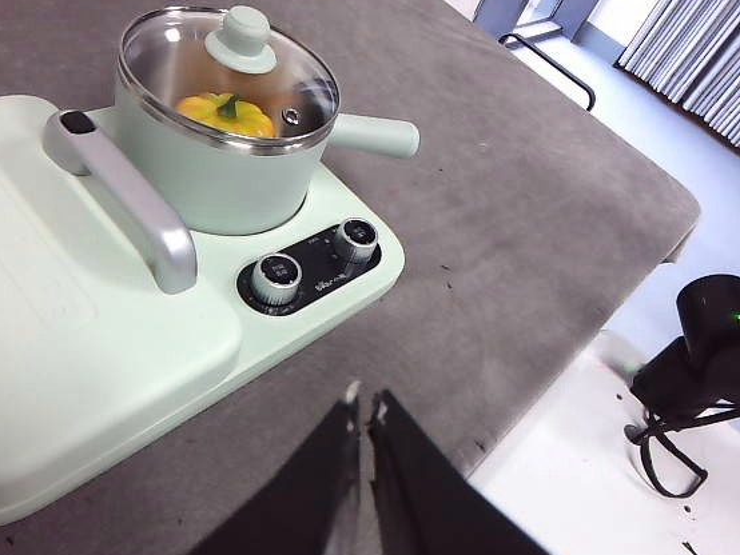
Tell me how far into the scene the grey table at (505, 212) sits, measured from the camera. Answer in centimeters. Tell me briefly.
About 70.1cm from the camera.
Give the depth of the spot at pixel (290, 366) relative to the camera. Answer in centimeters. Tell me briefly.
Its depth is about 46.6cm.
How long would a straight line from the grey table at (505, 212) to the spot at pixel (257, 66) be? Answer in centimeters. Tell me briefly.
Just about 37.9cm.
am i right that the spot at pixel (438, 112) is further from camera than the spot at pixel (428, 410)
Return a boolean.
True
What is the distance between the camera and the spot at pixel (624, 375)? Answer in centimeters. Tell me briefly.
The depth is 58.5cm.
